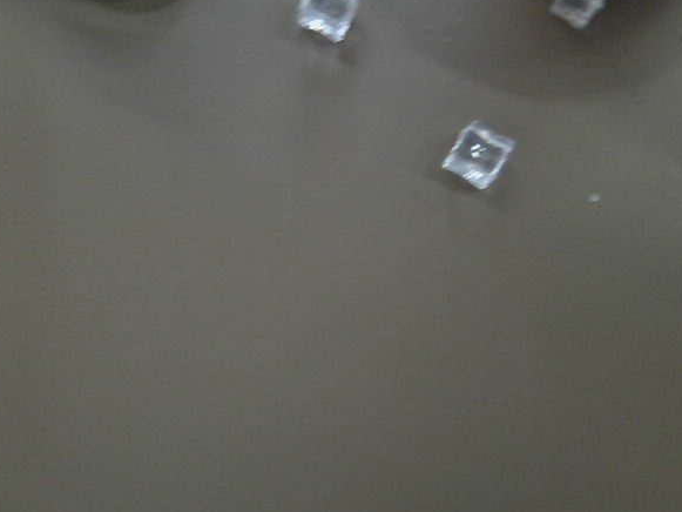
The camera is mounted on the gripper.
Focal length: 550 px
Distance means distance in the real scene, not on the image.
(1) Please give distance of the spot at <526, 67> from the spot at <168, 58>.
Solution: 18.2 cm
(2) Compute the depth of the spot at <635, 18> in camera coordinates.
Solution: 27.3 cm
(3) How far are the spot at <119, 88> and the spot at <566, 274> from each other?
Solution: 24.0 cm
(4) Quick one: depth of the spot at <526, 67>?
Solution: 27.1 cm
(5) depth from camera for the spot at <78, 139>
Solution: 27.5 cm
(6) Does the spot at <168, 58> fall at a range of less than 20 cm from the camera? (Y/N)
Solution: N
